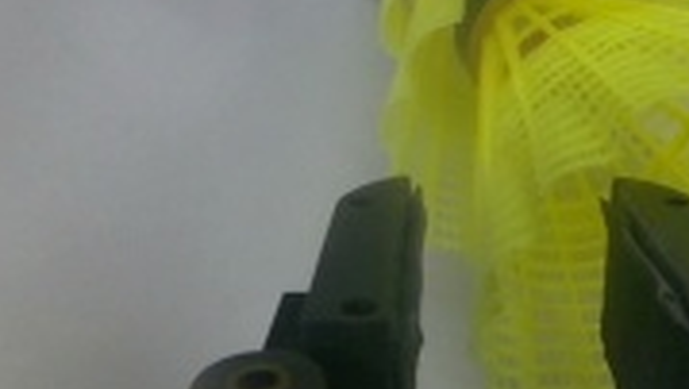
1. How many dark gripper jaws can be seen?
There are two dark gripper jaws in view.
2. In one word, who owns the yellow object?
Unknown
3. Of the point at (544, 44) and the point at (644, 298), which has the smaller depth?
The point at (644, 298) is nearer.
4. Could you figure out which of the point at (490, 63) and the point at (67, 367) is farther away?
The point at (67, 367) is more distant.
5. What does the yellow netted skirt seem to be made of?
Thin, flexible plastic
